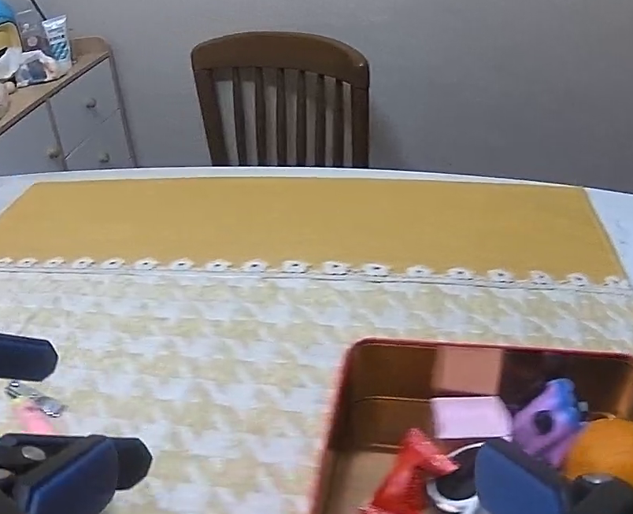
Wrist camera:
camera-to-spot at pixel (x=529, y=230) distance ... 539 millimeters
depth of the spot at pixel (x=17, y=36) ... 1100 millimeters
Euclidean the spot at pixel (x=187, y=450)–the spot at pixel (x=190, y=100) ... 1131 millimeters
